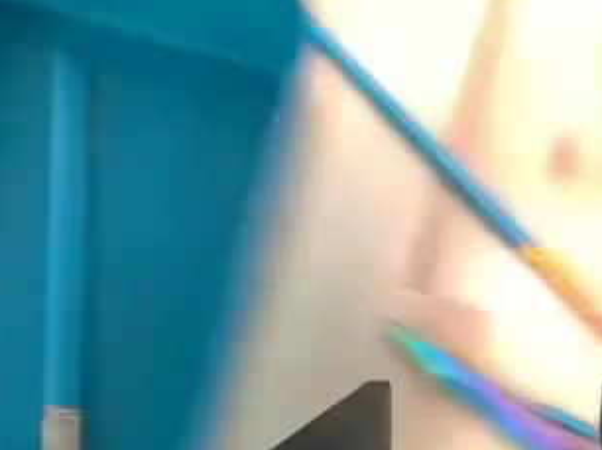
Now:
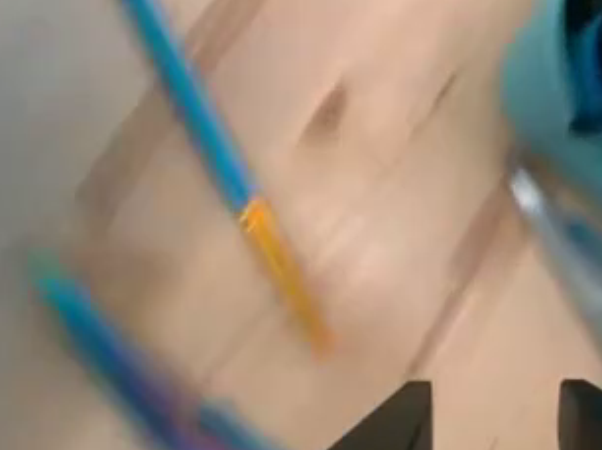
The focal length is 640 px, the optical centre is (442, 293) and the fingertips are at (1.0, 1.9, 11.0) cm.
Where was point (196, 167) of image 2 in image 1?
[478, 223]
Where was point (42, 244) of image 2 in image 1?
[391, 311]
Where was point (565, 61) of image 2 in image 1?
out of view
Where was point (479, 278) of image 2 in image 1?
out of view
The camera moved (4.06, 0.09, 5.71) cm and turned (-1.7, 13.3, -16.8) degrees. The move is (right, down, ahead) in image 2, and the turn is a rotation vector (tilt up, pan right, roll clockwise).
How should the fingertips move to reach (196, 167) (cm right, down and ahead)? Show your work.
Same point in image 1: (478, 223)
Lens distortion: small
Corrected for the turn = (478, 223) rotated by (1.7, -13.3, 16.8) degrees = (352, 195)
Parallax in x = 352 - 196 = 156 px
Pixels from centre = 352 - 442 = -90 px
Depth = (focal length * move right - pixels from centre * move ahead) / parallax = (640 * 4.06 - (-90) * 5.71) / 156 = (2598.4 - (-513.9)) / 156 = 3112.3 / 156 = 20.0 cm
Right of the camera = (x - centre x) * depth / focal length = (196 - 442) * 20.0 / 640 = -7.7 cm
Down from the camera = (y - centre y) * depth / focal length = (167 - 293) * 20.0 / 640 = -3.9 cm
From the fingertips = (right, down, depth) - fingertips = (-7.7, -3.9, 20.0) - (1.0, 1.9, 11.0) = (-8.7, -5.8, 9.0) cm
Between the fingers? no
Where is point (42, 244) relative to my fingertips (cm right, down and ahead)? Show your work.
Same point in image 1: (391, 311)
Lens distortion: small
Corrected for the turn = (391, 311) rotated by (1.7, -13.3, 16.8) degrees = (238, 254)
Parallax in x = 238 - 42 = 196 px
Pixels from centre = 238 - 442 = -204 px
Depth = (focal length * move right - pixels from centre * move ahead) / parallax = (640 * 4.06 - (-204) * 5.71) / 196 = (2598.4 - (-1164.84)) / 196 = 3763.24 / 196 = 19.2 cm
Right of the camera = (x - centre x) * depth / focal length = (42 - 442) * 19.2 / 640 = -12.0 cm
Down from the camera = (y - centre y) * depth / focal length = (244 - 293) * 19.2 / 640 = -1.5 cm
From the fingertips = (right, down, depth) - fingertips = (-12.0, -1.5, 19.2) - (1.0, 1.9, 11.0) = (-13.0, -3.4, 8.2) cm
Between the fingers? no
